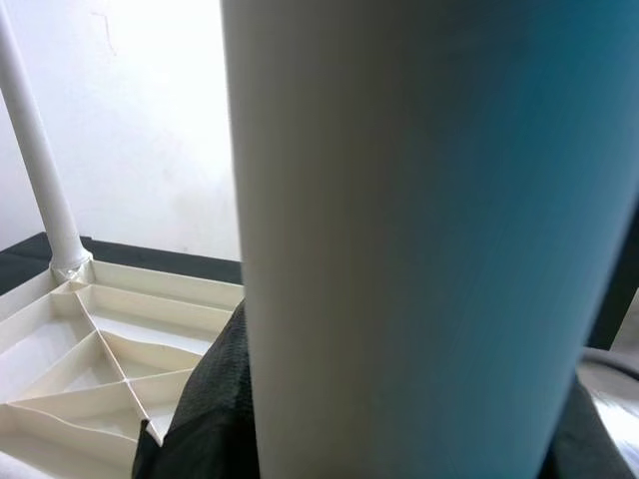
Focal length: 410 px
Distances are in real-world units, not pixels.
Say how far the spot at pixel column 504, row 78 is from the spot at pixel column 355, row 358. No need to be exact. Don't use digits. four centimetres
How far off is the spot at pixel column 504, row 78 from whoever took this picture? No need to be exact. Don't use digits. four centimetres
What is the depth value of the spot at pixel column 355, row 358? No need to be exact. Don't use digits. five centimetres
Figure out whether the spot at pixel column 542, row 271 or the spot at pixel column 120, row 27 is nearer the camera. the spot at pixel column 542, row 271
